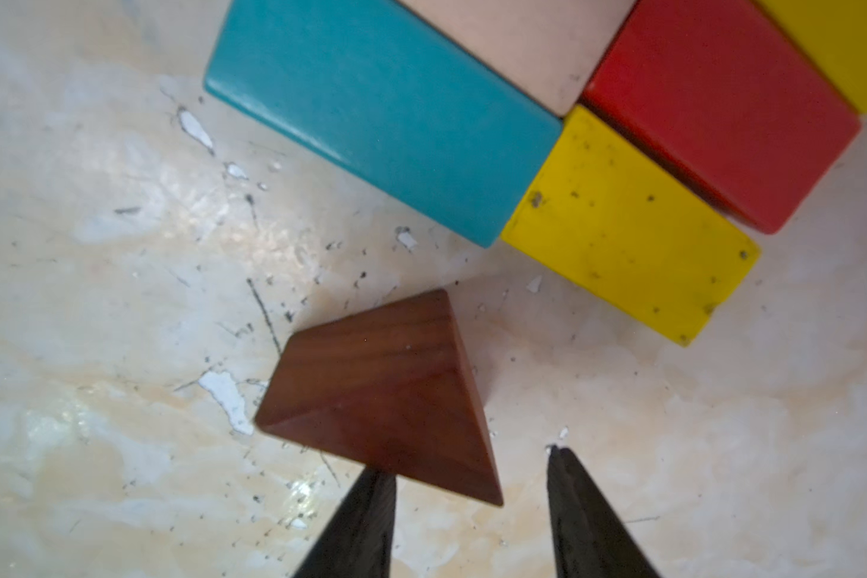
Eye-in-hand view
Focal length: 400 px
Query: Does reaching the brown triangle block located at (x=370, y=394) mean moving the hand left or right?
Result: left
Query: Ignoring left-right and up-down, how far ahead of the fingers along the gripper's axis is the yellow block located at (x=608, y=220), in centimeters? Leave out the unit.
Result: 2.1
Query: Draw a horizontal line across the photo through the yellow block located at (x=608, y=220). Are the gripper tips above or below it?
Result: below
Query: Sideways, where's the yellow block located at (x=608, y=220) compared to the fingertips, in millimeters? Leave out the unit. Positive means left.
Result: -31
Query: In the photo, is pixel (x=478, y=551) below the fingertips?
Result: yes
